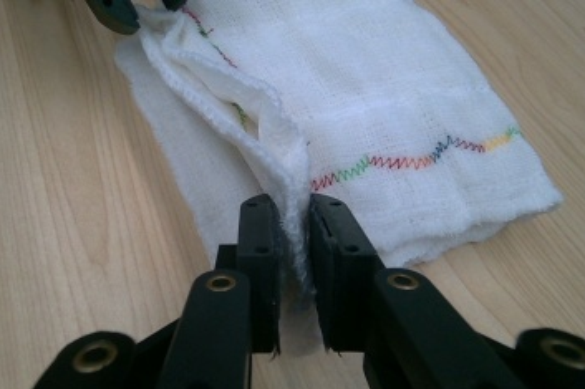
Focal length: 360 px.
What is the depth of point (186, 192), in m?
0.132
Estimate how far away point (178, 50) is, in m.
0.125
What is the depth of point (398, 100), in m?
0.141
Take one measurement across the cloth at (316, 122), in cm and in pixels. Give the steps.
Actual size ≈ 13.2 cm
Endpoints: (179, 187), (465, 52)
Apparent size = √((465 − 179)² + (187 − 52)²) = 316 px
